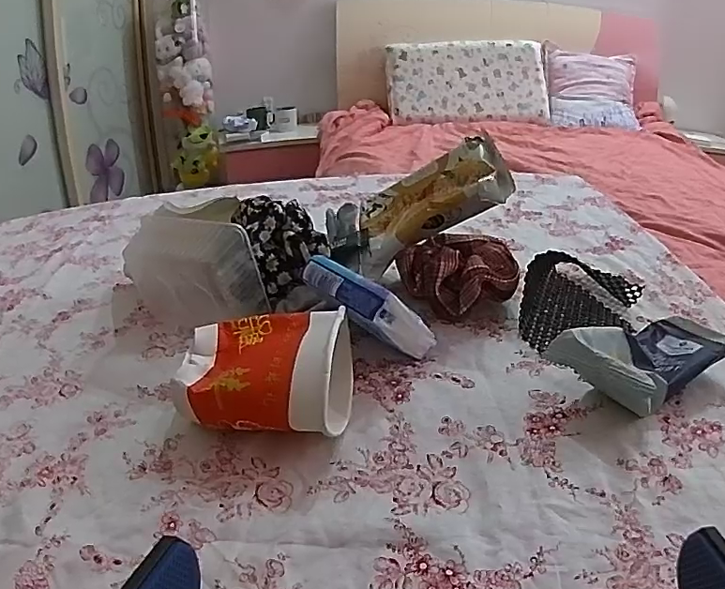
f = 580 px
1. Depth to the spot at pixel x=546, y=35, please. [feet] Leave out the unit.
7.8
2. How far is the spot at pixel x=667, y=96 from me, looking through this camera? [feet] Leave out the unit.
8.4
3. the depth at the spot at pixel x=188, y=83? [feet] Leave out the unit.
7.7
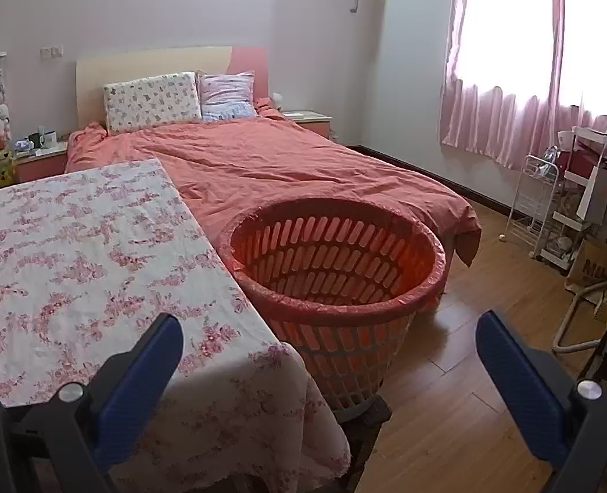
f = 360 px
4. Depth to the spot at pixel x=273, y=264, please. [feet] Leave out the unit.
1.8
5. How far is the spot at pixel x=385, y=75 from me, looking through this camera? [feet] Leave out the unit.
10.0
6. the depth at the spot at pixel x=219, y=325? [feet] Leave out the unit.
0.9
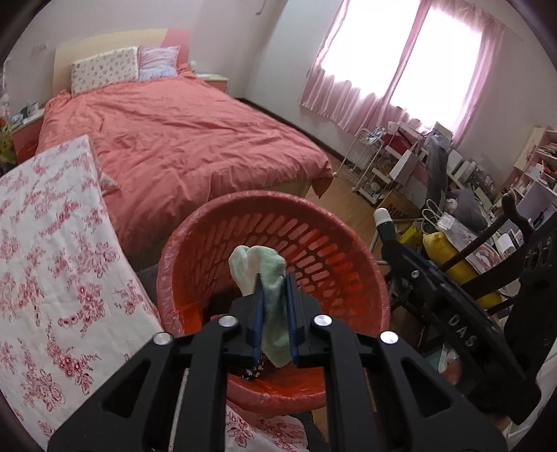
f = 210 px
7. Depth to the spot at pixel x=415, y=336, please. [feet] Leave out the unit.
3.2
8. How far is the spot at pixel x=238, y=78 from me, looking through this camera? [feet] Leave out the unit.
8.2
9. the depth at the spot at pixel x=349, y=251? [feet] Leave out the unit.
1.0
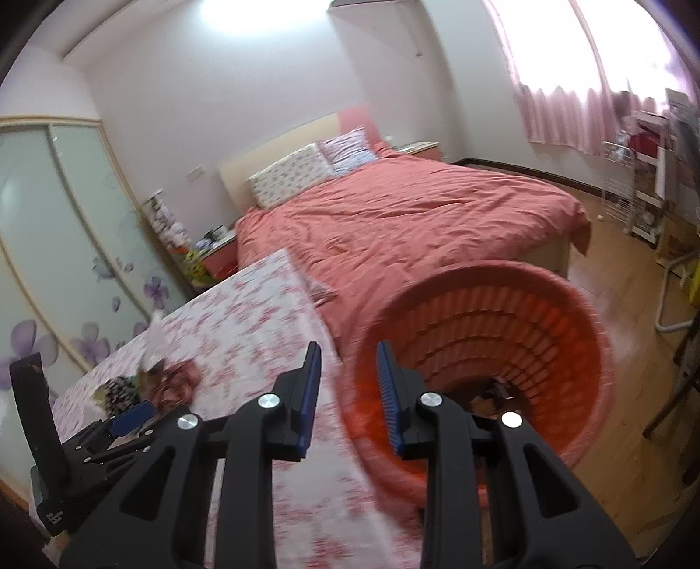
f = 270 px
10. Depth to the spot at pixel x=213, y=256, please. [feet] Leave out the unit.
6.9
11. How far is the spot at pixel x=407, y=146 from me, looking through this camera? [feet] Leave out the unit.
8.0
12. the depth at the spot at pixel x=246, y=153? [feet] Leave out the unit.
6.9
